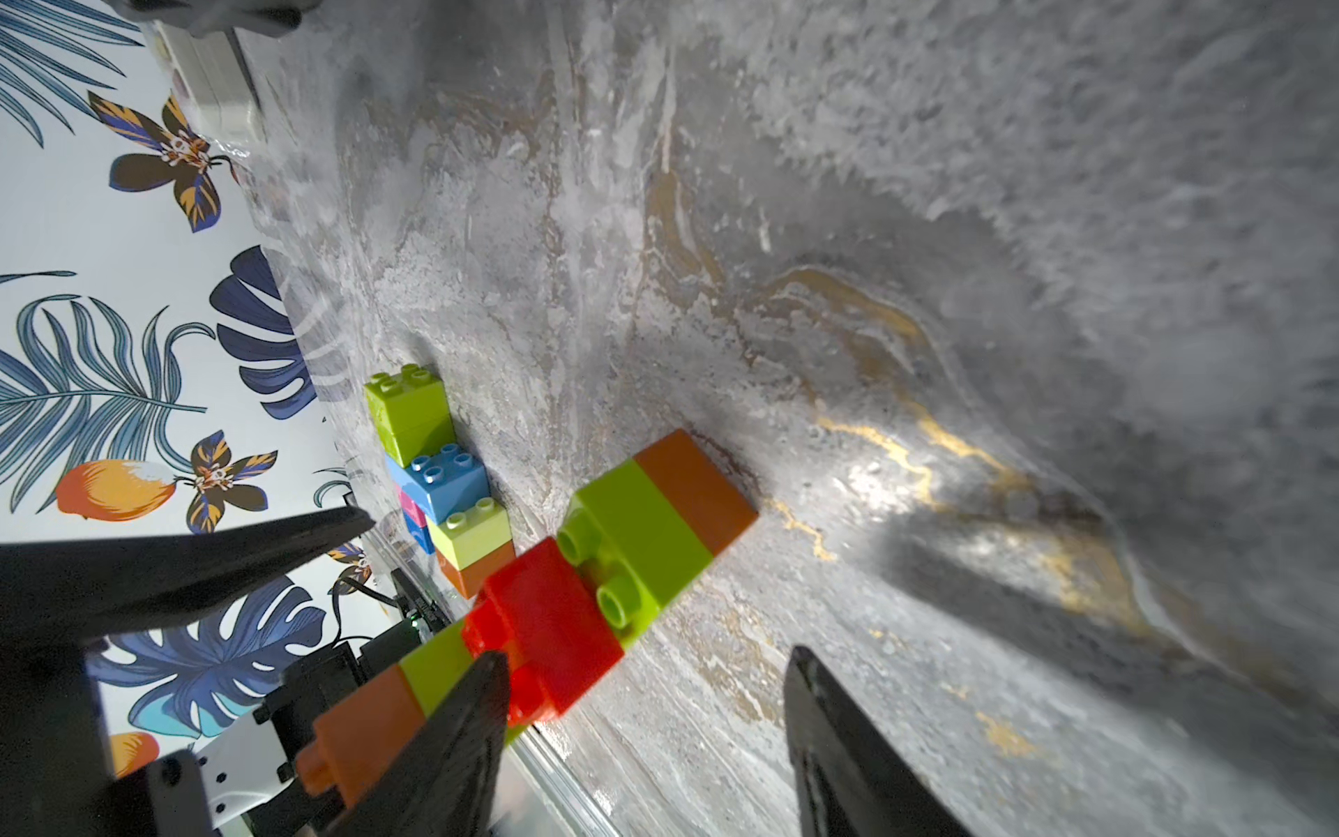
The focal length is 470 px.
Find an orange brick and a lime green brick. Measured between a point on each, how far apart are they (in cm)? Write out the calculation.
Orange brick: pixel (694, 486), depth ~ 12.0 cm
Lime green brick: pixel (630, 545), depth ~ 10.3 cm
Offset across the image ~ 1.9 cm
Depth offset = 12.0 - 10.3 = 1.7 cm
Total distance = sqrt(offset across the image**2 + depth offset**2) = sqrt(1.9**2 + 1.7**2) = 2.5 cm
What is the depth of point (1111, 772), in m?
0.082
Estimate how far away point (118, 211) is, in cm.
48.6
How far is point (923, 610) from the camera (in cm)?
9.8
